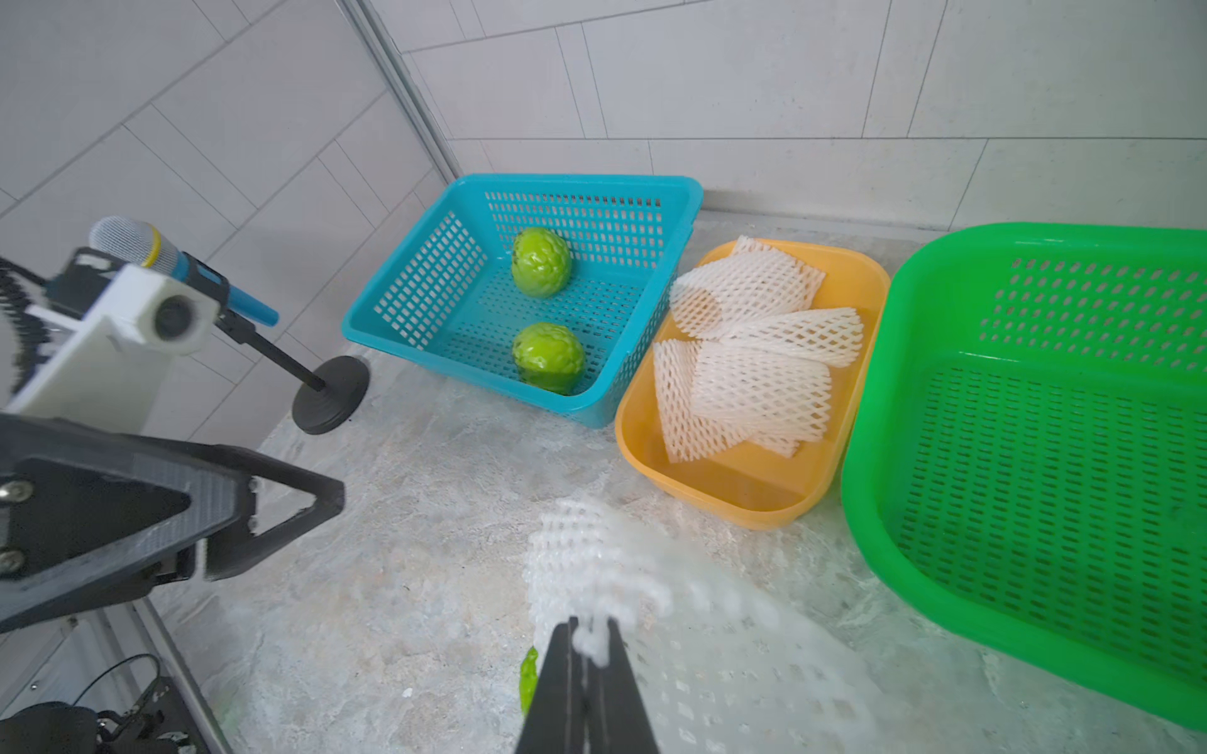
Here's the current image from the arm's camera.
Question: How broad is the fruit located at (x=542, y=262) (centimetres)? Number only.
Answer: 7.2

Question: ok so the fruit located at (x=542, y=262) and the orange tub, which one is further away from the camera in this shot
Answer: fruit

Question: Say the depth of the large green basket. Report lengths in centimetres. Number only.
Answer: 29.9

